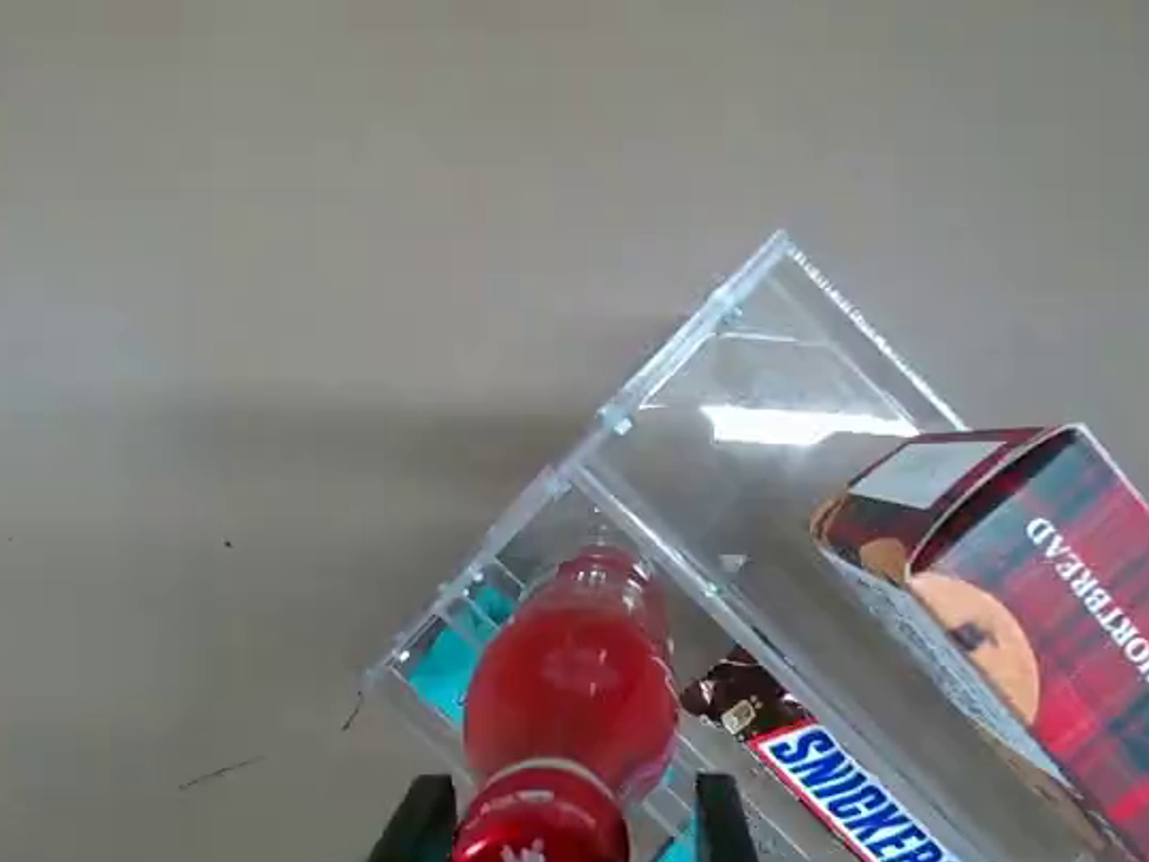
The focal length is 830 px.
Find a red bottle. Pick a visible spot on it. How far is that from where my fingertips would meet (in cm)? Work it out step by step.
Where the fingertips would meet: pixel (580, 805), depth ≈ 15.6 cm
Red bottle: pixel (572, 709), depth ≈ 16.2 cm
Forward = object depth - fingertip depth = 16.2 - 15.6 = 0.6 cm
Right of the fingertips ≈ -0.2 cm
Down from the fingertips ≈ -1.7 cm
Straight-line distance = sqrt(forward^2 + right^2 + down^2) = sqrt(0.6^2 + (-0.2)^2 + (-1.7)^2) = 1.8 cm
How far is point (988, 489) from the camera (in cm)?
14.6
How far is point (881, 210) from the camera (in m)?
0.365
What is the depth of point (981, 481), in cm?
14.7
